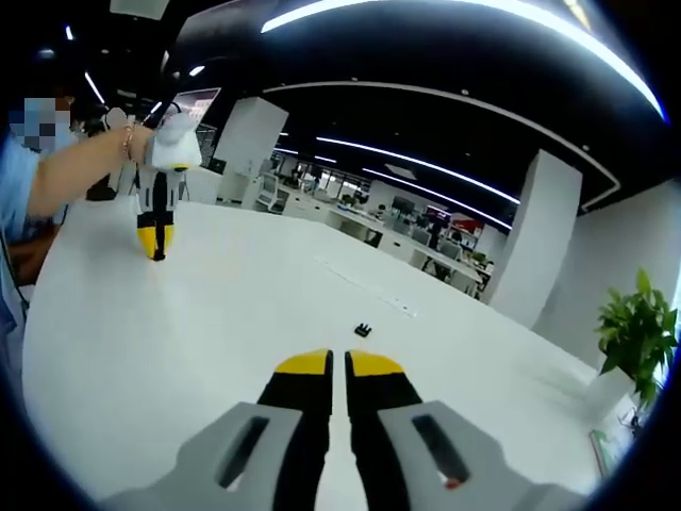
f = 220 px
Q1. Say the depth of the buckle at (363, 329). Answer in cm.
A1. ~31 cm

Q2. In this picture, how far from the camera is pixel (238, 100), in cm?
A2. ~349 cm

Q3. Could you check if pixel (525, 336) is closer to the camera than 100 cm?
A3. yes

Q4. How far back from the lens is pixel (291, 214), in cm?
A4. ~302 cm

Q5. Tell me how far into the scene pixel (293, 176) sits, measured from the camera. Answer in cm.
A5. ~467 cm

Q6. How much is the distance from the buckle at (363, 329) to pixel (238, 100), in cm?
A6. ~507 cm

